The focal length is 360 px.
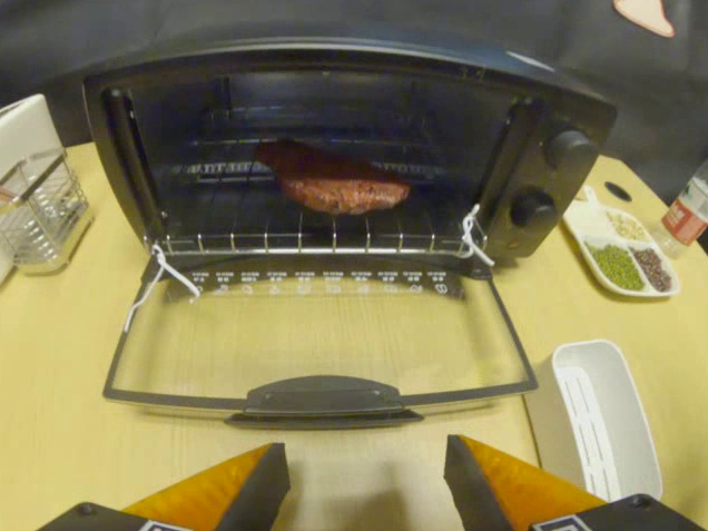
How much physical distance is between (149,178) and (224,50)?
0.121 m

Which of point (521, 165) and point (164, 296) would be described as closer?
point (521, 165)

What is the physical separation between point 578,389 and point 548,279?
5.07 inches

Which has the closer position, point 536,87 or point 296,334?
point 536,87

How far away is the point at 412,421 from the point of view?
19.6 centimetres

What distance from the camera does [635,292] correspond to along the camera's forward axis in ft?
0.941

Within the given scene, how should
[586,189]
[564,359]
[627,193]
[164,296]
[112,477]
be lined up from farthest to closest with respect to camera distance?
[627,193] > [586,189] > [164,296] > [564,359] > [112,477]

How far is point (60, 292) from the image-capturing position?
0.257m

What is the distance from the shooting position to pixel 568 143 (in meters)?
0.189

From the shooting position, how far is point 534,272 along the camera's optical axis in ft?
1.030

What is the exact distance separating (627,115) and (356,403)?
792 mm

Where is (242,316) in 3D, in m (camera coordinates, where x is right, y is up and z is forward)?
(-0.084, -0.043, 0.256)

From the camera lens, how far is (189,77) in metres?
0.150

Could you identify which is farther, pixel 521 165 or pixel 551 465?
pixel 521 165

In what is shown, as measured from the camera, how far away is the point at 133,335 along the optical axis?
203 mm

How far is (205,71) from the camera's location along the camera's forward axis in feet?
0.488

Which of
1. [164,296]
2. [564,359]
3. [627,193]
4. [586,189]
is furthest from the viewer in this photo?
[627,193]

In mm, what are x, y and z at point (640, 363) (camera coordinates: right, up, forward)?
(271, -99, 242)

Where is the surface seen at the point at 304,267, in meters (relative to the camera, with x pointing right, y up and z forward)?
(-0.041, -0.002, 0.291)

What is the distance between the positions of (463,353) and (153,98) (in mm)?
304

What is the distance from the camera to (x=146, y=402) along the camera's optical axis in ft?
0.542

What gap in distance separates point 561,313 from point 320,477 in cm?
25.2

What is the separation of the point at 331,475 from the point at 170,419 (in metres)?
0.114
